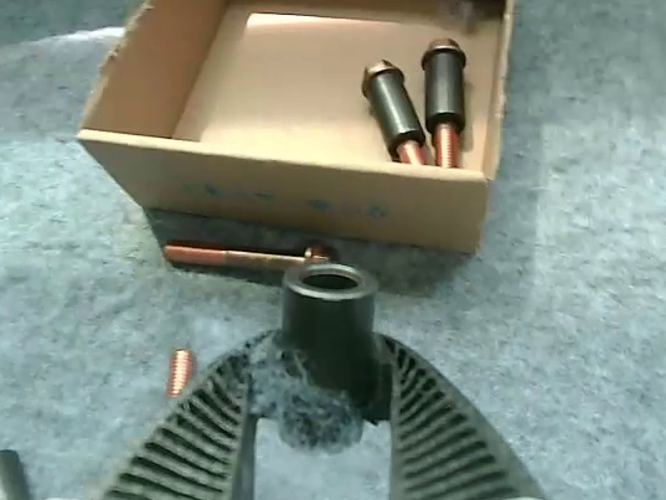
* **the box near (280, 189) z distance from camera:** 21.1 cm
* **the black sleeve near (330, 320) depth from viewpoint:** 10.2 cm
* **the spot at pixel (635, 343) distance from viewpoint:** 19.8 cm
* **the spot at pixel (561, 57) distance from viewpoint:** 26.2 cm
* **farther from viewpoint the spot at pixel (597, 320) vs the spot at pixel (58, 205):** The spot at pixel (58, 205)
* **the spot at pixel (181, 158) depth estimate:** 20.7 cm
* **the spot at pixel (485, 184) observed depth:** 17.9 cm
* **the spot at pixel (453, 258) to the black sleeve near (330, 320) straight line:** 13.2 cm
